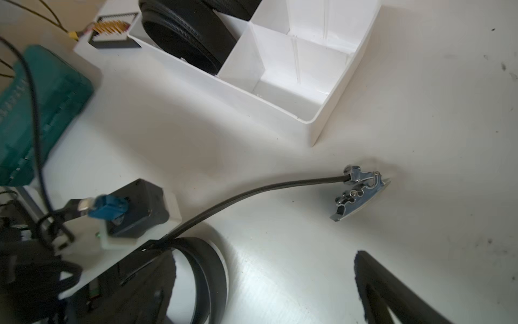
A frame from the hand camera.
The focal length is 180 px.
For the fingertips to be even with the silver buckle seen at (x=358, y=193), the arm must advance 11.3 centimetres.
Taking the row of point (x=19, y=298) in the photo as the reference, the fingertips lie above it.
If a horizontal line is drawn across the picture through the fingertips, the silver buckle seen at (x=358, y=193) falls above it.
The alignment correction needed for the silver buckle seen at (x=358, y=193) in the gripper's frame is 11.4 centimetres to the right and 4.0 centimetres down.
